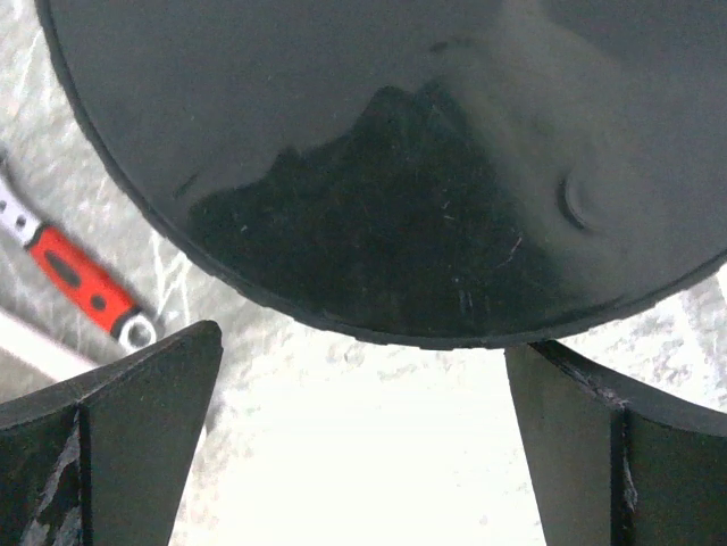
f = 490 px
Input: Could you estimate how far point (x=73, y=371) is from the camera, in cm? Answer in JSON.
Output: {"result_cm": 39.5}
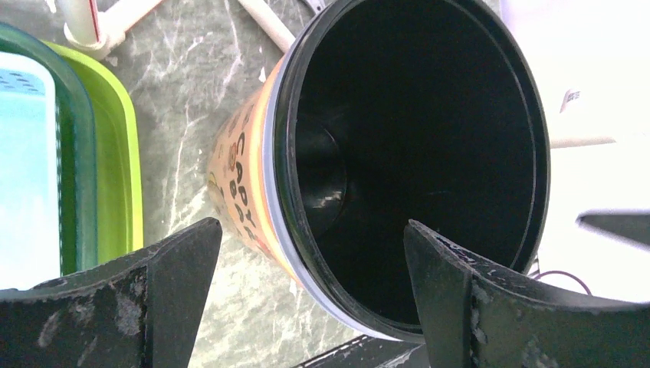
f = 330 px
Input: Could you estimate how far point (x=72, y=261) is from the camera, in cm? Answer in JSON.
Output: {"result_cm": 27.4}
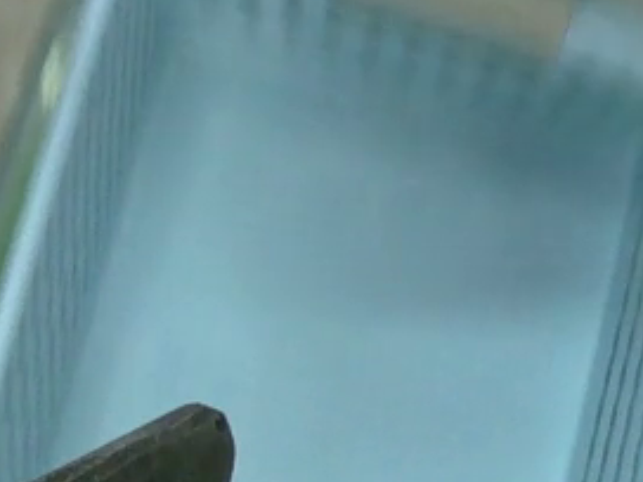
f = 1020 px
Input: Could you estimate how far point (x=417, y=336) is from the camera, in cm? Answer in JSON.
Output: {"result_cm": 40.9}
